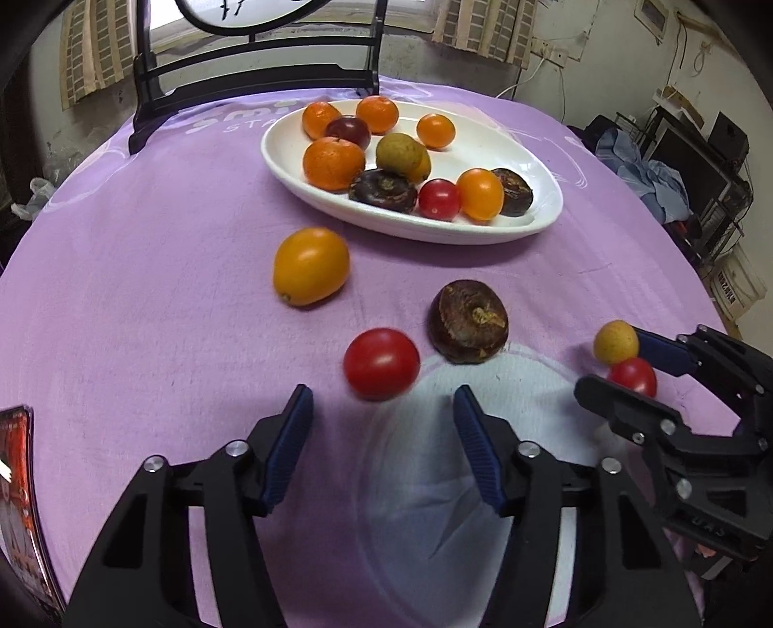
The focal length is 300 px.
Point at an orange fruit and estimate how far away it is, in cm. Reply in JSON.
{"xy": [334, 162], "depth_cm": 17.5}
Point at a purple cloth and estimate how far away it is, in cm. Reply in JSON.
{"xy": [149, 336], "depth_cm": 12.4}
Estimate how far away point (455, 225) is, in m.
0.143
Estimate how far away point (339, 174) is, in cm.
17.9
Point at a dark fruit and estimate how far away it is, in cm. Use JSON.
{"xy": [468, 328], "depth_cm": 13.2}
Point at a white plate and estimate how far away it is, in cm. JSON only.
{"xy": [479, 145], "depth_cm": 28.1}
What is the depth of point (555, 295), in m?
0.181
